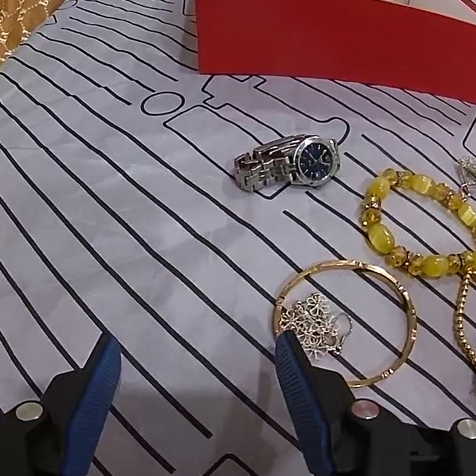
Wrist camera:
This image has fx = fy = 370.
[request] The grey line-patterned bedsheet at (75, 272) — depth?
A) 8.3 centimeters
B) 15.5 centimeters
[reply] B)
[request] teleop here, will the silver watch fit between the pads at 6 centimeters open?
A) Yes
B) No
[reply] A)
